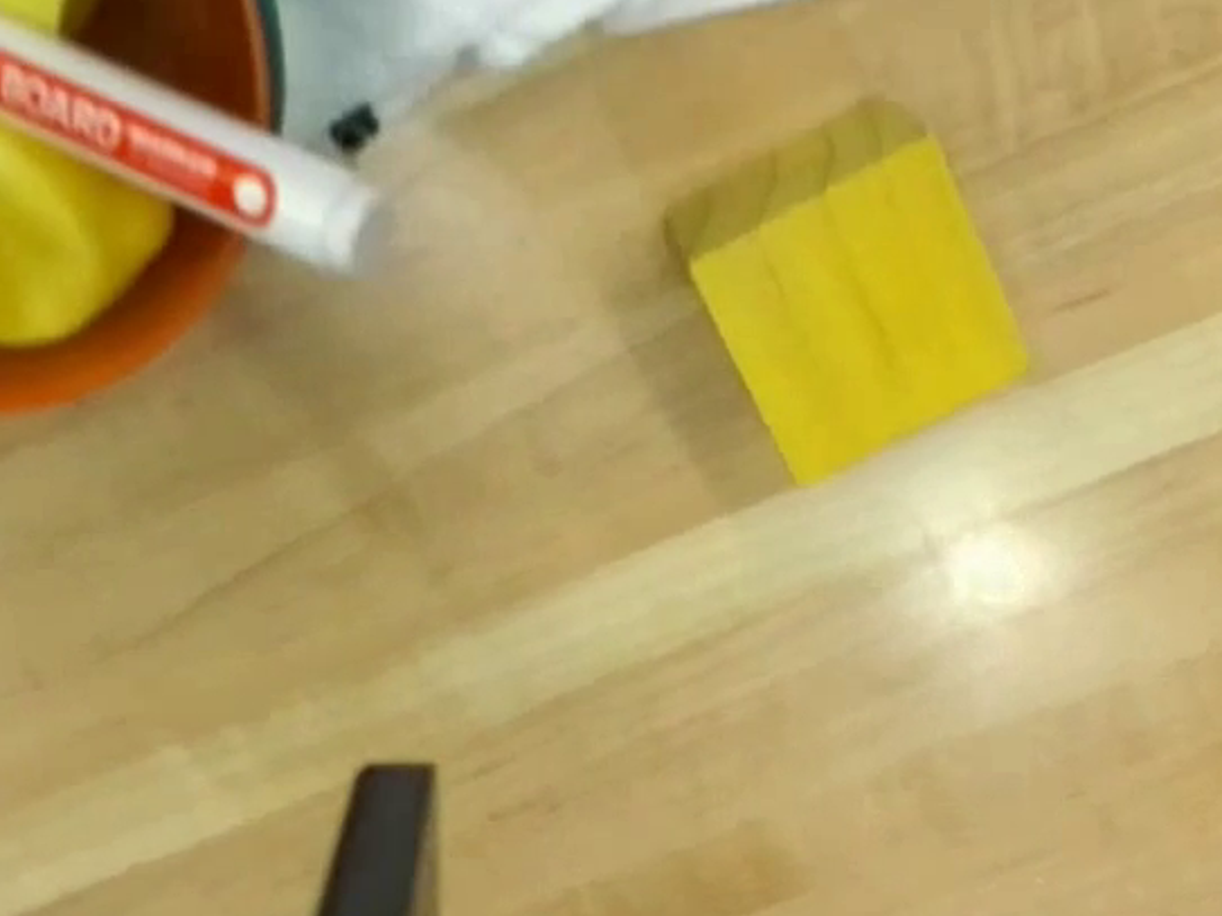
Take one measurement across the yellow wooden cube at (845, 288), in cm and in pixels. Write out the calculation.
True span ≈ 5.1 cm
Opposite edges: (725, 349), (972, 224)
Span in pixels = √((972 - 725)² + (349 - 224)²) = 277 px
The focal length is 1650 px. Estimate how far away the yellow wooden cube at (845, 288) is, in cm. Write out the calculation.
Depth = focal length · true span / span in pixels = 1650 · 5.1 / 277 = 30.4 cm
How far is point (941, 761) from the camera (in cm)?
41.5
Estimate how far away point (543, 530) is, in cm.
38.1
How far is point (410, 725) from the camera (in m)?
0.403
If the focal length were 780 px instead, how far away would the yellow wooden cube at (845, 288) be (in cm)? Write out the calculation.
Depth = focal length · true span / span in pixels = 780 · 5.1 / 277 = 14.4 cm
